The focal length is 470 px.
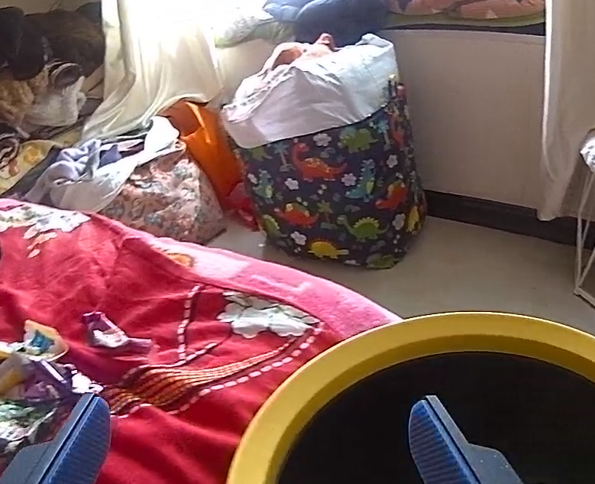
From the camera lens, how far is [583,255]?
117.8 cm

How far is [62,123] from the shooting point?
163.0 cm

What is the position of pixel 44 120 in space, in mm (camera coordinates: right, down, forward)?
(-973, -496, 1600)

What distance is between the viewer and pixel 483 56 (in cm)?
123.3

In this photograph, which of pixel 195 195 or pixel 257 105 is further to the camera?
pixel 195 195

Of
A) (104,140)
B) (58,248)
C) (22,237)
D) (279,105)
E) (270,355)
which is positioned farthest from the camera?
(104,140)

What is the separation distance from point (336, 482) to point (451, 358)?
0.114 m

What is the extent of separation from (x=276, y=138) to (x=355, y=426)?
97.9 centimetres

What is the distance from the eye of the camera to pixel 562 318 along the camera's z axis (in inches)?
41.05

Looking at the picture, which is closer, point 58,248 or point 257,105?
point 58,248

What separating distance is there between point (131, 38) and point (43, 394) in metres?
1.660

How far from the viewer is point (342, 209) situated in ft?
4.101

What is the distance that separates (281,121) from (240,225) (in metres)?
0.633

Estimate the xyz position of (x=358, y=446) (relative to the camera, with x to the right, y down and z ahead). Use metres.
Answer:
(0.043, 0.137, 0.296)

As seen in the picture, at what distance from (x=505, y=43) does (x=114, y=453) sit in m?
1.370

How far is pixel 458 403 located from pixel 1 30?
74.00 inches

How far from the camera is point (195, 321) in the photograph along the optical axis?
0.366m

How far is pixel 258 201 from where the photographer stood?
4.636 feet

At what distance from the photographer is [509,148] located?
1310 mm

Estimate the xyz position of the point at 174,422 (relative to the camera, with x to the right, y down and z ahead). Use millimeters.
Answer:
(-75, 110, 266)

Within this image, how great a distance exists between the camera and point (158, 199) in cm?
145.6

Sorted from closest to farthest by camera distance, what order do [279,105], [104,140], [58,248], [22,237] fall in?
[58,248], [22,237], [279,105], [104,140]

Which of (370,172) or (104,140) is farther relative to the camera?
(104,140)
